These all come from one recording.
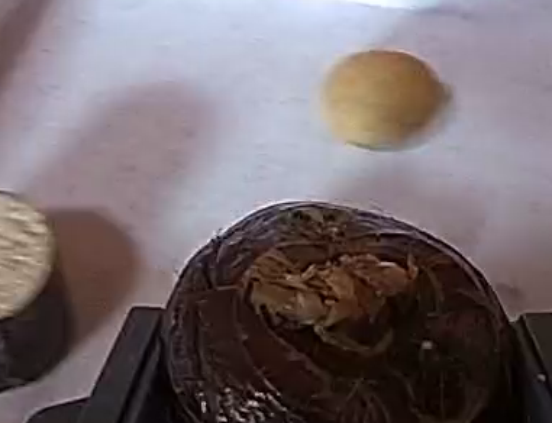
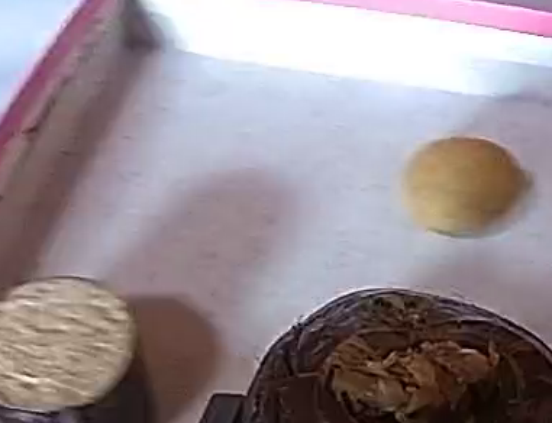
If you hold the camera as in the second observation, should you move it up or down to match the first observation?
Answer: Down
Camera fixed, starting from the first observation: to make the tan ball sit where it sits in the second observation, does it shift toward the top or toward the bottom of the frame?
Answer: Toward the bottom
